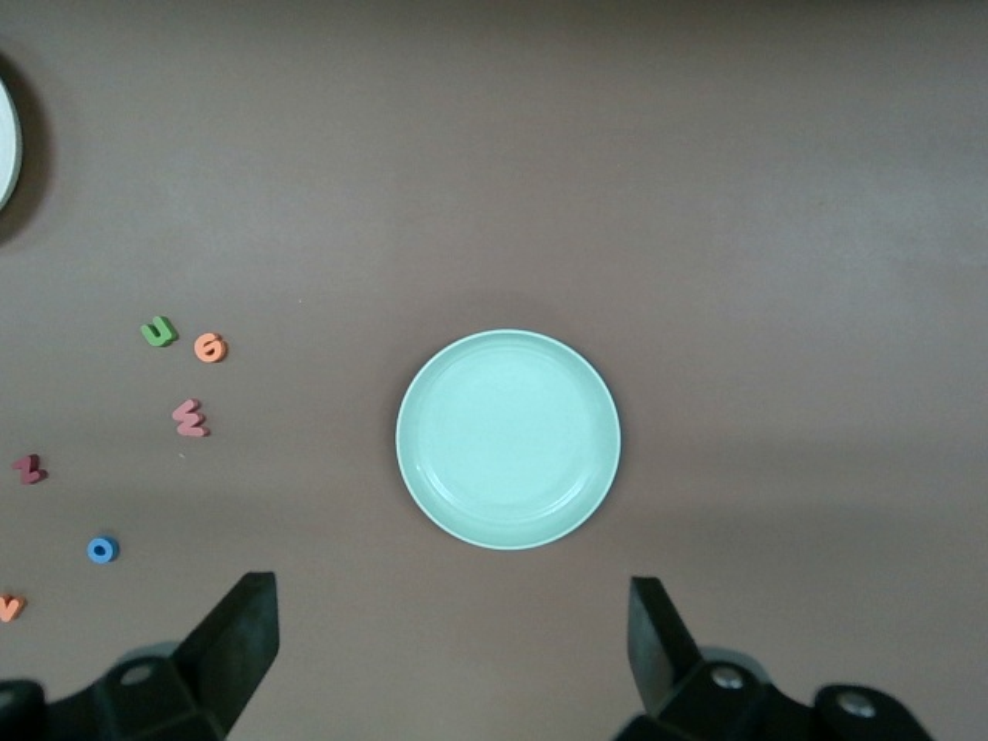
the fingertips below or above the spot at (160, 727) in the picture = above
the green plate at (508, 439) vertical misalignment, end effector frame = down: 45 mm
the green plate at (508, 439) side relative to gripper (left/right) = right
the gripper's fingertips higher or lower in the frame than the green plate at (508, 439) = lower
